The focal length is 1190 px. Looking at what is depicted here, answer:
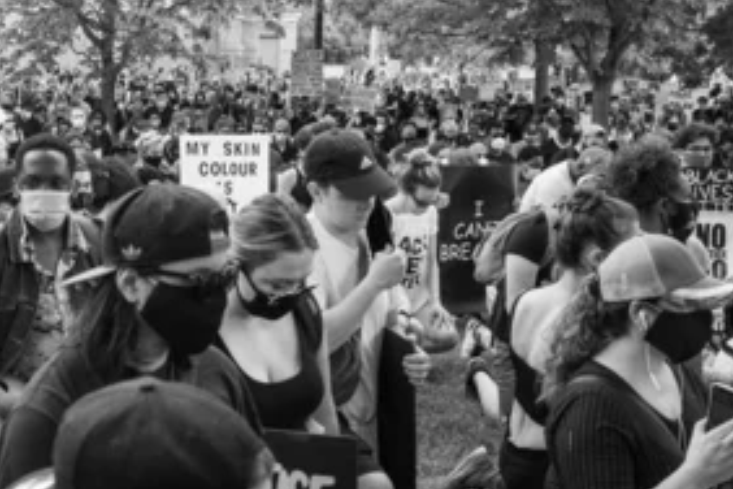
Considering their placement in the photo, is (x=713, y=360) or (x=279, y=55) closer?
(x=713, y=360)

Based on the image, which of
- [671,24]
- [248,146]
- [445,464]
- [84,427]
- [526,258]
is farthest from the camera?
[671,24]

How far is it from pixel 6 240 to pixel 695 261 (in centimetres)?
266

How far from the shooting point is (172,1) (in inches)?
700

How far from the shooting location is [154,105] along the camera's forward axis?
27.3 m

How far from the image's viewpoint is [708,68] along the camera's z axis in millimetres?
26557

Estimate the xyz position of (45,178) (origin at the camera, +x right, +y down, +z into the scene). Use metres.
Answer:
(-1.33, -0.28, 4.84)

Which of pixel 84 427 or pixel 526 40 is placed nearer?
pixel 84 427

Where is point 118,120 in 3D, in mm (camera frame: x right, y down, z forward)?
(-4237, -2111, 19994)

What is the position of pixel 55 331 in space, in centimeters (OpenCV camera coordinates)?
(-125, 35, 472)

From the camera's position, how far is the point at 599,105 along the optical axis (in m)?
16.2

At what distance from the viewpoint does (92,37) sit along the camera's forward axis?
17270mm

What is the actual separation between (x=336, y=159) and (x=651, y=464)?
193 centimetres

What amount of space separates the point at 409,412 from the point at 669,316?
70.6 inches

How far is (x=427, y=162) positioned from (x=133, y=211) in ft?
13.5

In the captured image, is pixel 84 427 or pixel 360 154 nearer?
pixel 84 427

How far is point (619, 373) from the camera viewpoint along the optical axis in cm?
321

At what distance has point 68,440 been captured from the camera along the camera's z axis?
5.26 feet

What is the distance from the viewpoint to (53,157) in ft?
15.8

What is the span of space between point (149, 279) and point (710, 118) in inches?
924

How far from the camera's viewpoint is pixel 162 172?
10574mm

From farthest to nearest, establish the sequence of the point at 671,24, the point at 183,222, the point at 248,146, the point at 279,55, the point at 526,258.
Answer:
the point at 279,55 → the point at 671,24 → the point at 248,146 → the point at 526,258 → the point at 183,222

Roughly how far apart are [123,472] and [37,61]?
56.4ft
